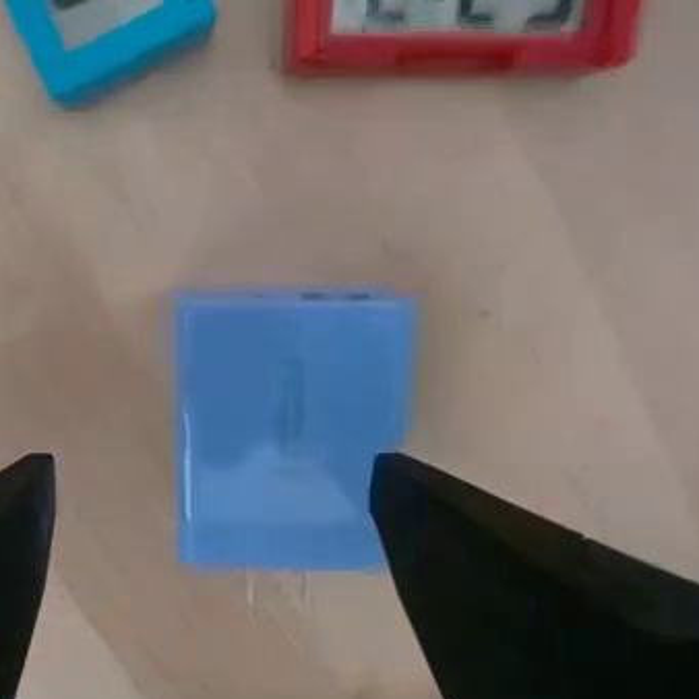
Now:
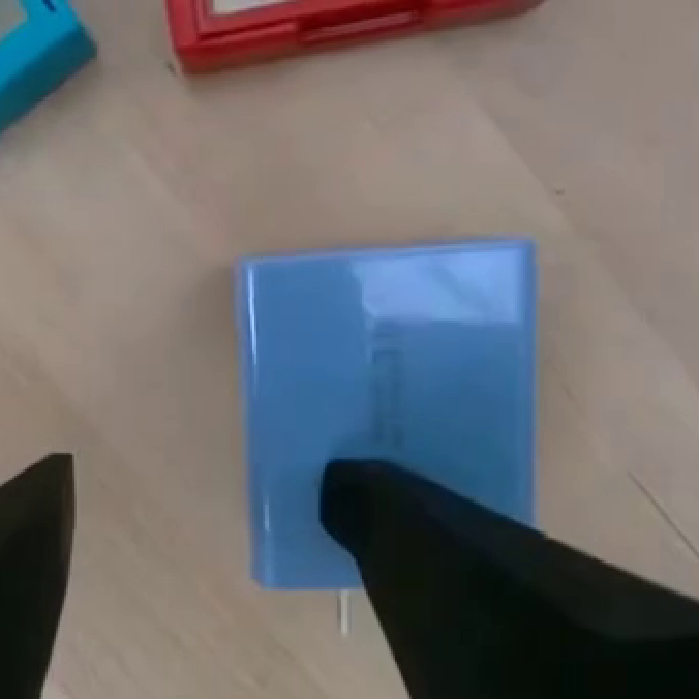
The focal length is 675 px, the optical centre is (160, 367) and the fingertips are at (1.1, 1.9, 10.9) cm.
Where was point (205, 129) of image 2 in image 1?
[291, 123]
